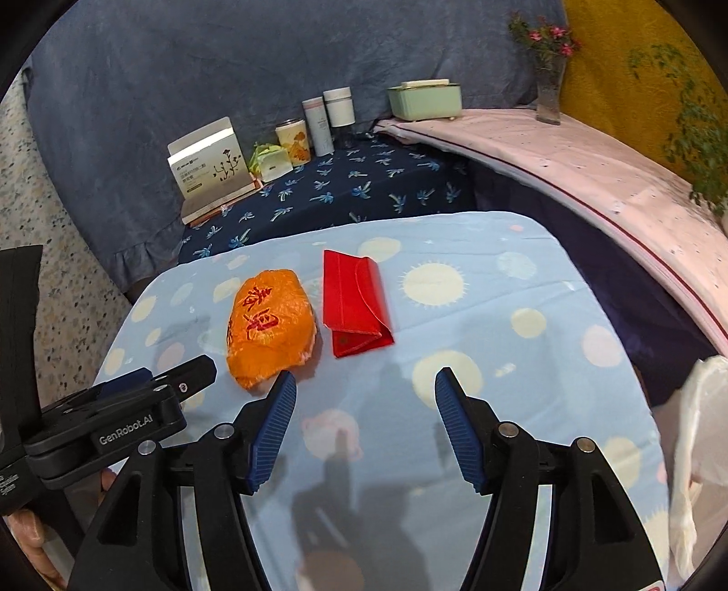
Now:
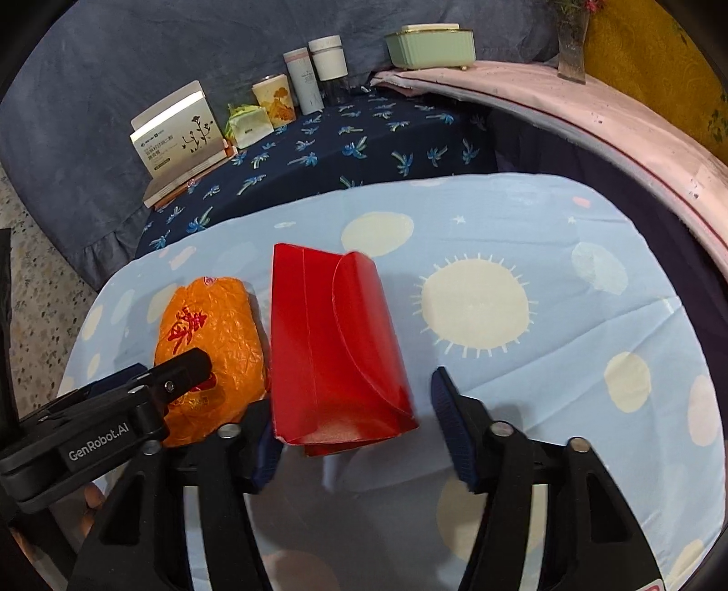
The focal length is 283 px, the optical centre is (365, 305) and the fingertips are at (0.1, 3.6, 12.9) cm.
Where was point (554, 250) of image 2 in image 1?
[487, 257]
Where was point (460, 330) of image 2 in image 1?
[424, 297]
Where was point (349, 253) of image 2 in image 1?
[364, 257]
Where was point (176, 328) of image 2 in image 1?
[248, 299]
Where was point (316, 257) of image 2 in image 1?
[346, 259]
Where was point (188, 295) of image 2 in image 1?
[257, 280]
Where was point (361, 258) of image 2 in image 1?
[371, 261]
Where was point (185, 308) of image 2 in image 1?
[255, 287]
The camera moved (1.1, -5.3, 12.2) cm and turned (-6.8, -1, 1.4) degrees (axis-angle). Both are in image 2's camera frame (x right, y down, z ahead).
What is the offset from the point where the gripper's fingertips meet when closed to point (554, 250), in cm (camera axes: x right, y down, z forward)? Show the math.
In image 1: (487, 257)
Lens distortion: too large to triangulate
Depth ≈ 15.3 cm
Right of the camera ≈ 12.5 cm
Down from the camera ≈ -3.7 cm
Offset = (right, down, depth) − fingertips = (12.5, -3.7, 15.3) − (0.1, 3.6, 12.9) = (12.4, -7.3, 2.4) cm
Between the fingers? no
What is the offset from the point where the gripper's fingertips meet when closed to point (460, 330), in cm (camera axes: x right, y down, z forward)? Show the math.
In image 1: (424, 297)
Lens distortion: small
Without the rotation = (424, 297) rotated by (6.8, 1, -1.4) degrees = (429, 261)
Parallax in y = 261 − 330 = -69 px
Pixels from centre = 261 − 305 = -44 px
Depth = (focal length × move down − pixels from centre × move ahead) ÷ parallax = (283 × (-5.3) − (-44) × 12.2) ÷ (-69) = (-1499.9 − (-536.8)) ÷ (-69) = -963.1 ÷ (-69) = 14.0 cm
Right of the camera ≈ 4.9 cm
Down from the camera ≈ 1.3 cm
Offset = (right, down, depth) − fingertips = (4.9, 1.3, 14.0) − (0.1, 3.6, 12.9) = (4.8, -2.3, 1.1) cm
Between the fingers? no
